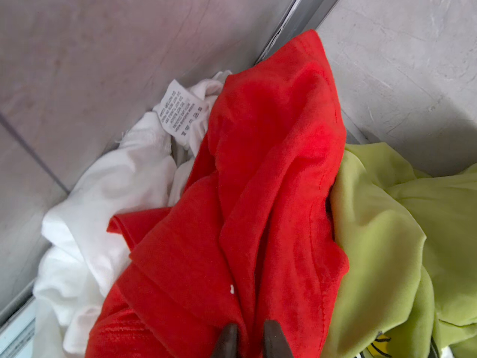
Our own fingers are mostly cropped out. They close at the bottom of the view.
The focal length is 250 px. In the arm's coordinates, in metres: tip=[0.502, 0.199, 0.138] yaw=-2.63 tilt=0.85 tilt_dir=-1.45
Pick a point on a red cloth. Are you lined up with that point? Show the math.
Red cloth: at (240, 257)
Where the gripper would land if lowered vertically: (249, 342)
Gap right in the image ~ -0.005 m
Gap up in the image ~ 0.028 m
Image right, in the arm's axes = (cos(yaw), sin(yaw)) = (cos(-2.63), sin(-2.63)) = (-0.872, -0.490)
Image up, in the arm's axes = (-sin(yaw), cos(yaw)) = (0.490, -0.872)
Move = gap right * image right + gap up * image up = -0.005 * (-0.872, -0.490) + 0.028 * (0.490, -0.872) = (0.018, -0.022) m
New position = tip + move = (0.502, 0.199) + (0.018, -0.022) = (0.520, 0.177) m
Length of the move = sqrt(0.018**2 + (-0.022)**2) = 0.028 m
Lined up (within 0.02 m)? 0.028 >= 0.02, so no
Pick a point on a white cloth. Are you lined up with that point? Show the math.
White cloth: at (128, 182)
Where the gripper would land if lowered vertically: (249, 342)
Gap right in the image ~ -0.051 m
Gap up in the image ~ 0.069 m
Image right, in the arm's axes = (cos(yaw), sin(yaw)) = (cos(-2.63), sin(-2.63)) = (-0.872, -0.490)
Image up, in the arm's axes = (-sin(yaw), cos(yaw)) = (0.490, -0.872)
Move = gap right * image right + gap up * image up = -0.051 * (-0.872, -0.490) + 0.069 * (0.490, -0.872) = (0.078, -0.035) m
New position = tip + move = (0.502, 0.199) + (0.078, -0.035) = (0.580, 0.164) m
Length of the move = sqrt(0.078**2 + (-0.035)**2) = 0.085 m
Lined up (within 0.02 m)? 0.085 >= 0.02, so no
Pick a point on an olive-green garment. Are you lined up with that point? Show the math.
Olive-green garment: at (433, 237)
Where the gripper would land if lowered vertically: (249, 342)
Gap right in the image ~ 0.149 m
Gap up in the image ~ 0.047 m
Image right, in the arm's axes = (cos(yaw), sin(yaw)) = (cos(-2.63), sin(-2.63)) = (-0.872, -0.490)
Image up, in the arm's axes = (-sin(yaw), cos(yaw)) = (0.490, -0.872)
Move = gap right * image right + gap up * image up = 0.149 * (-0.872, -0.490) + 0.047 * (0.490, -0.872) = (-0.107, -0.114) m
New position = tip + move = (0.502, 0.199) + (-0.107, -0.114) = (0.395, 0.085) m
Length of the move = sqrt((-0.107)**2 + (-0.114)**2) = 0.156 m
Lined up (within 0.02 m)? 0.156 >= 0.02, so no
